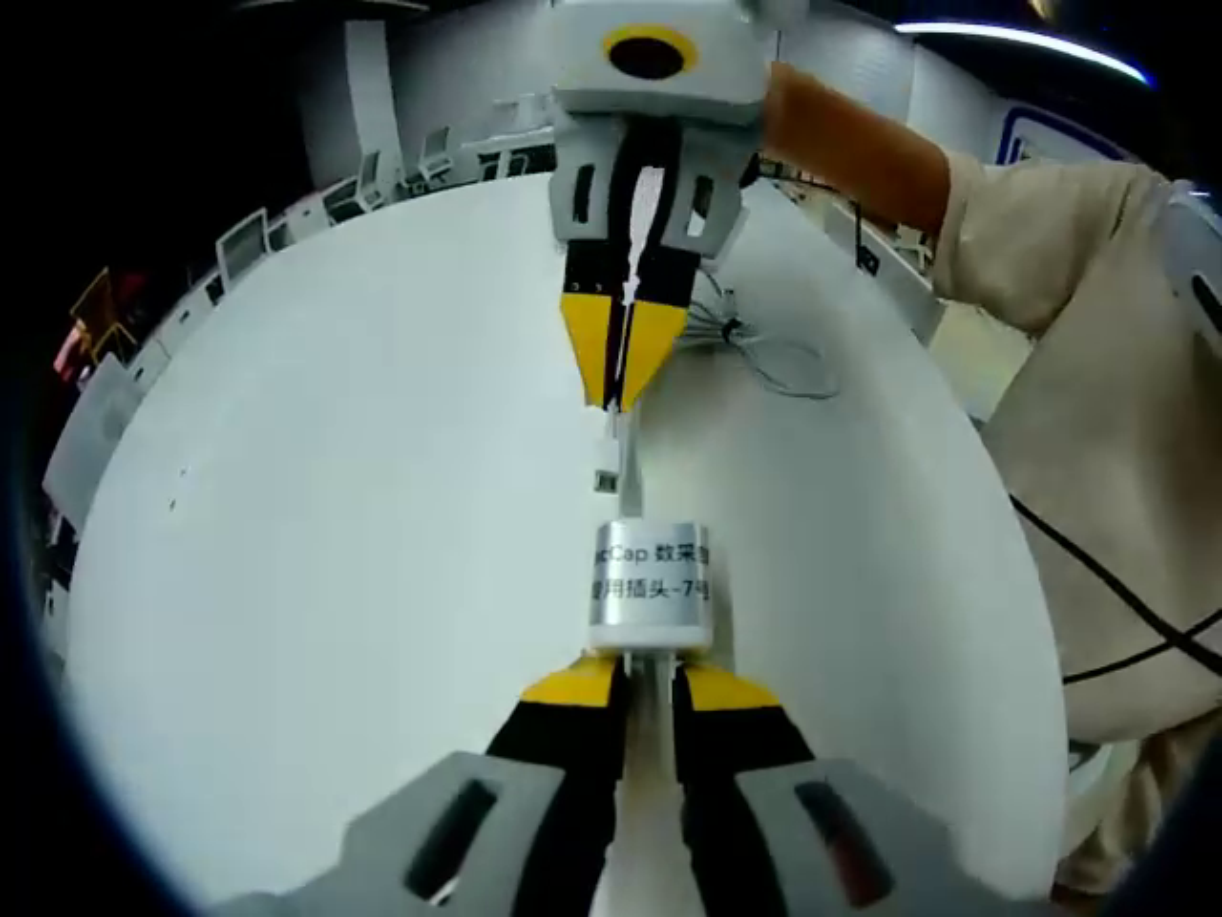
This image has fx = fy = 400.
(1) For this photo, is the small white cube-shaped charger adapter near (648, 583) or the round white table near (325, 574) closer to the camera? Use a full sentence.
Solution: Comparing the small white cube-shaped charger adapter near (648, 583) with the round white table near (325, 574), the nearer to the camera is the small white cube-shaped charger adapter.
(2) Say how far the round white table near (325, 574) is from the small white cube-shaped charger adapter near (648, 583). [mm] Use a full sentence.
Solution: The straight-line distance between the round white table near (325, 574) and the small white cube-shaped charger adapter near (648, 583) is 156 millimeters.
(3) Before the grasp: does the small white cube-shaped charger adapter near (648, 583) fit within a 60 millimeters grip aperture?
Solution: yep
